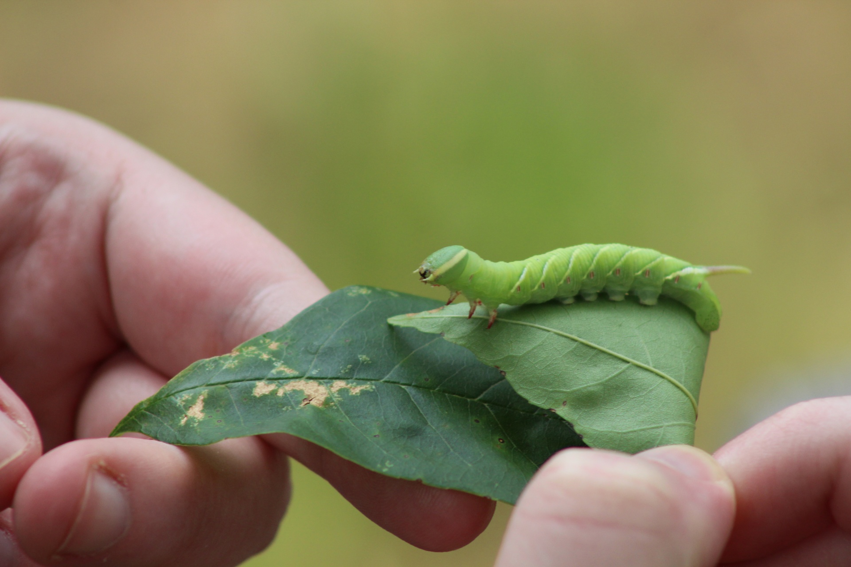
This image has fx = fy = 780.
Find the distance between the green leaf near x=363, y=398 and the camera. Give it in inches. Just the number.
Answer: 5
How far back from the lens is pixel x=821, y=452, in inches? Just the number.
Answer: 4
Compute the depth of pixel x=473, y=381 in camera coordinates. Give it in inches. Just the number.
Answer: 5
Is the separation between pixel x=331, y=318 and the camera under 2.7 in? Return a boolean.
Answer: false
